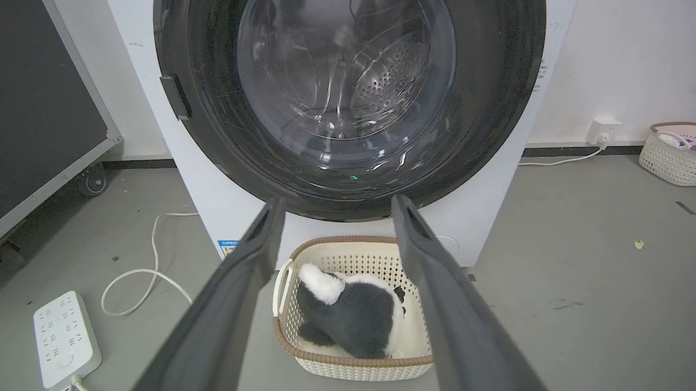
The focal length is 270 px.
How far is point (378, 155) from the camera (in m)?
0.464
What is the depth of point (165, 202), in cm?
94.2
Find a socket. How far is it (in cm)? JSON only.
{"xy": [605, 126], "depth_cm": 93.5}
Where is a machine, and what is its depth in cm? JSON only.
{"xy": [337, 103], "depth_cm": 43.8}
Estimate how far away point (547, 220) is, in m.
0.784
